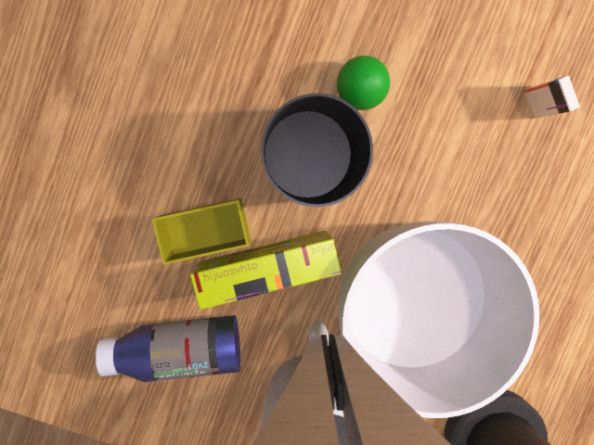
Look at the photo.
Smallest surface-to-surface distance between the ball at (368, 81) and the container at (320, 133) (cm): 1.2
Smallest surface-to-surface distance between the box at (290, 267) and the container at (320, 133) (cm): 2.9
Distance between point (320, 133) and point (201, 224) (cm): 12.8
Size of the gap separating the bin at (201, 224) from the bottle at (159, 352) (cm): 5.1
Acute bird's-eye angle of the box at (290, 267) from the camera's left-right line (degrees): 14
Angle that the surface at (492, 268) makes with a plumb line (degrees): 9
